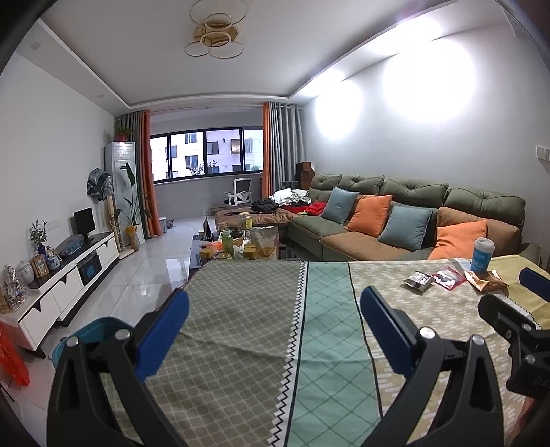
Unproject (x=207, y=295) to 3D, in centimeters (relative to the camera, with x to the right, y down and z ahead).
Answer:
(-11.3, 10.9, 32.4)

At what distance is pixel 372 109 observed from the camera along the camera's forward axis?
2070 millimetres

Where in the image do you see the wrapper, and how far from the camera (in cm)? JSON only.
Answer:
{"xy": [418, 280], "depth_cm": 31.7}

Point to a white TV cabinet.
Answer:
[69,275]

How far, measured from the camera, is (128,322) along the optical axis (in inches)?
45.43

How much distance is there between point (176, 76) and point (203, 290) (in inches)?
116.26

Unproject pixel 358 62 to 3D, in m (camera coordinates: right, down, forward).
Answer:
(1.000, -2.024, 1.836)

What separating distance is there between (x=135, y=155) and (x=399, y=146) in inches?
148.79

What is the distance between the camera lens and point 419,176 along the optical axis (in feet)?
5.381

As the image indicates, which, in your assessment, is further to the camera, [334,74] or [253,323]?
[334,74]

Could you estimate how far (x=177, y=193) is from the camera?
4.221 metres

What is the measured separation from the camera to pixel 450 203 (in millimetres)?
1173

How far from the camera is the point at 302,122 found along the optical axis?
12.312 ft

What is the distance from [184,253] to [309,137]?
2.897m

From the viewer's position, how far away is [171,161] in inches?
159.09

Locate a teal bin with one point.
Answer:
(92, 335)

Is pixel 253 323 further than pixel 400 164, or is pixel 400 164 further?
pixel 400 164

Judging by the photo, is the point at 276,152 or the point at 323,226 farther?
the point at 276,152

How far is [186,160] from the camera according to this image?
4195 millimetres

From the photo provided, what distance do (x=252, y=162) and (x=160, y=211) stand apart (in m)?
2.351

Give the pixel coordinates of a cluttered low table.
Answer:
(240,244)

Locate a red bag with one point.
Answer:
(12,357)
